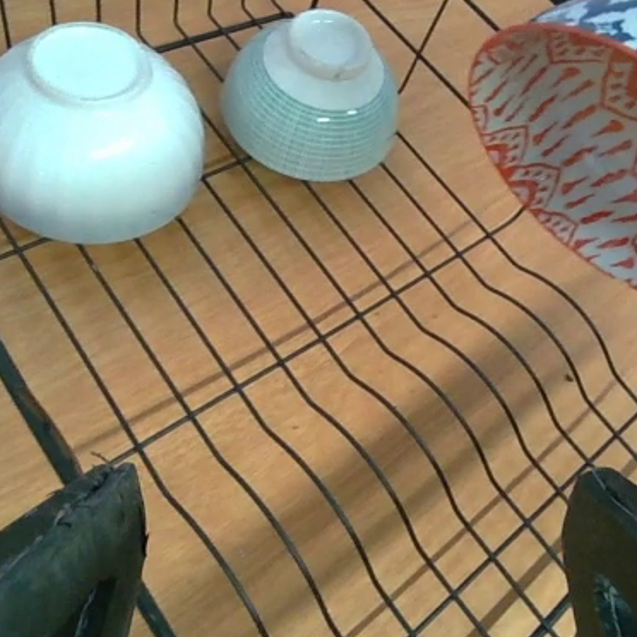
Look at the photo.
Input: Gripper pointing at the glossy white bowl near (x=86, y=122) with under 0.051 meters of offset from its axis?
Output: No
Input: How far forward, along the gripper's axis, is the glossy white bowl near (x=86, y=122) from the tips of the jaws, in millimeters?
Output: 228 millimeters
